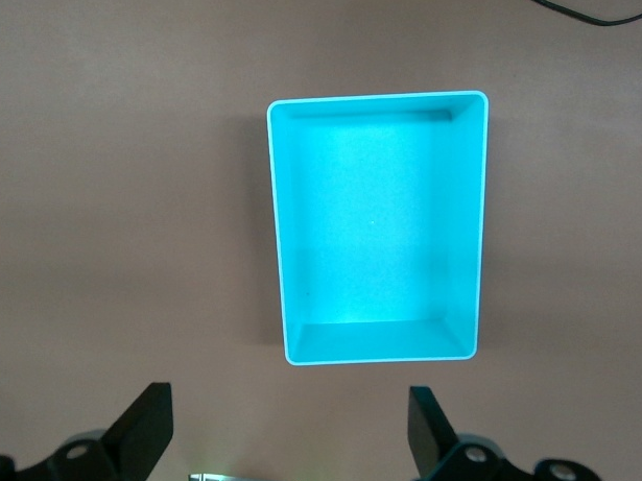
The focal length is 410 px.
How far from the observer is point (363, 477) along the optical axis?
2.190ft

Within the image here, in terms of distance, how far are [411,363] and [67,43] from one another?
2.160 ft

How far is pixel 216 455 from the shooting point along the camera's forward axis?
0.663m

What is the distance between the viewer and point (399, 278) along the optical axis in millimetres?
588

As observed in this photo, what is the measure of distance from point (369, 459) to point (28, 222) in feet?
2.102

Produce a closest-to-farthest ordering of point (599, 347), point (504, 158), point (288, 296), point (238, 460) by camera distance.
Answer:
1. point (288, 296)
2. point (504, 158)
3. point (599, 347)
4. point (238, 460)

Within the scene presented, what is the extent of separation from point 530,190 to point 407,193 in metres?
0.172

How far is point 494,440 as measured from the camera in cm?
64.7

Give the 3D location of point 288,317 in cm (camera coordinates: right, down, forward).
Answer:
(-4.1, 9.7, 50.5)

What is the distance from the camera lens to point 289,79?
1.749ft

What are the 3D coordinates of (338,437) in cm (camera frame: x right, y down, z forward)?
(2.9, 32.2, 65.1)

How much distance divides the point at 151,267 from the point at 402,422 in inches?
18.07

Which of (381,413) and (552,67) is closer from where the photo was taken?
(552,67)

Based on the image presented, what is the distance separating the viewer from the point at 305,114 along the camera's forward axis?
0.522m

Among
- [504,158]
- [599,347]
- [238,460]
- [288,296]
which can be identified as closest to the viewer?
[288,296]

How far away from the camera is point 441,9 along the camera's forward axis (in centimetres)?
51.2

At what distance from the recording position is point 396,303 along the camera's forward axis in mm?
596

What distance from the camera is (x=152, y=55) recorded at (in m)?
0.529

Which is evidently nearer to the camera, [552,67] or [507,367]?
[552,67]

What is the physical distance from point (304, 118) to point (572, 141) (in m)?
0.364

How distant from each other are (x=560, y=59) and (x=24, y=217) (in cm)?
76.8

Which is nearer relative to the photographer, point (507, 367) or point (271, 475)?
point (507, 367)

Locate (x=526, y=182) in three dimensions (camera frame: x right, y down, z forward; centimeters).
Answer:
(28.5, -8.1, 55.8)
